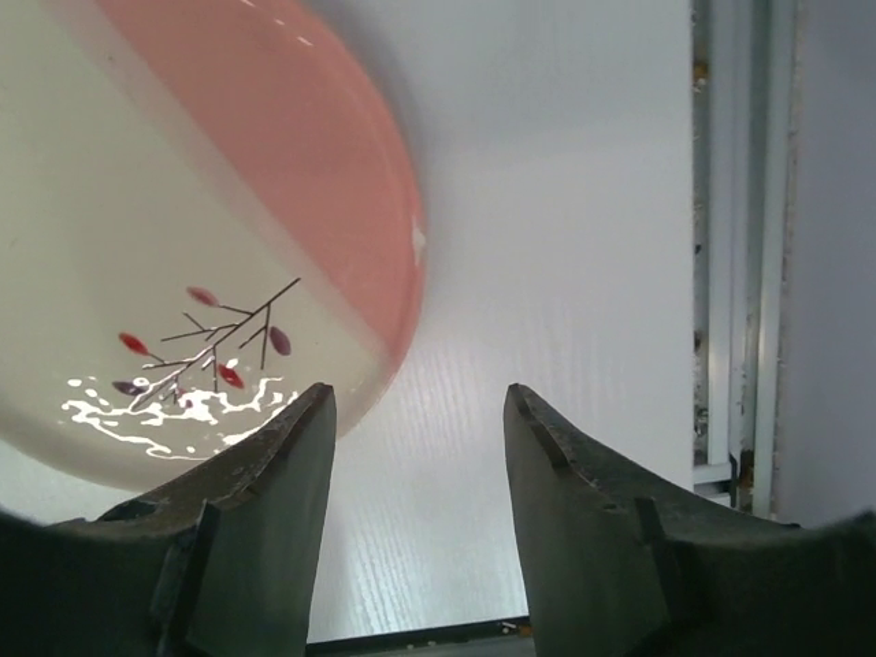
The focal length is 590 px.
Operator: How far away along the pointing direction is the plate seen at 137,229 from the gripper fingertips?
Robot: Roughly 8.8 centimetres.
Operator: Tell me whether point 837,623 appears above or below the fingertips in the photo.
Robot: Below.
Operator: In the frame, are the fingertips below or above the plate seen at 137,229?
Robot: Below.
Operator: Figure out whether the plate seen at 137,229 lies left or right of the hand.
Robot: Left.
